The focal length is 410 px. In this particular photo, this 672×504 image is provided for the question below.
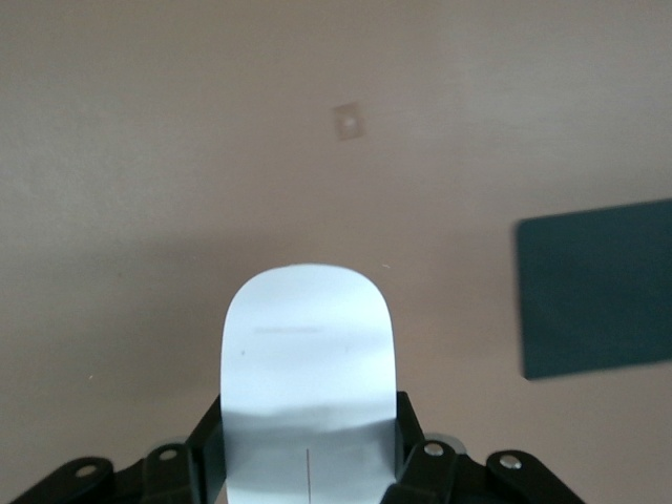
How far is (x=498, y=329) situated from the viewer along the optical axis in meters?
0.387

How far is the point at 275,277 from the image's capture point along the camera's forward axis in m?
0.137

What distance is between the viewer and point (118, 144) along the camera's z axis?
13.73 inches

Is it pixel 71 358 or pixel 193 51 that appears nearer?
pixel 193 51

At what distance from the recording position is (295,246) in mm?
369

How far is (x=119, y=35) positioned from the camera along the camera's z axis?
1.087ft

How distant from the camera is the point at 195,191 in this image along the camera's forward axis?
1.176 ft

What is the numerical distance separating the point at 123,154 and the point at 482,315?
1.165ft

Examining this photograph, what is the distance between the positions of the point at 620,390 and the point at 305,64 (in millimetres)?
430

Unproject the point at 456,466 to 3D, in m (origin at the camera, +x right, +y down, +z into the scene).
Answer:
(0.031, 0.057, 0.109)

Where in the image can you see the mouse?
(310, 336)

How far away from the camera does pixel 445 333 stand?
0.387 m

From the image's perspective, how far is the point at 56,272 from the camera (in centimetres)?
37.1

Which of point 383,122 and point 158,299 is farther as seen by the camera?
point 158,299

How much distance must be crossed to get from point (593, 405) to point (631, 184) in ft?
0.719

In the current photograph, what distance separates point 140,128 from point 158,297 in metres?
0.151

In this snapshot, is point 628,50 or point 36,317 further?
point 36,317

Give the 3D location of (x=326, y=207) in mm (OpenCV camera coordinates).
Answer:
(-12, -44, 363)
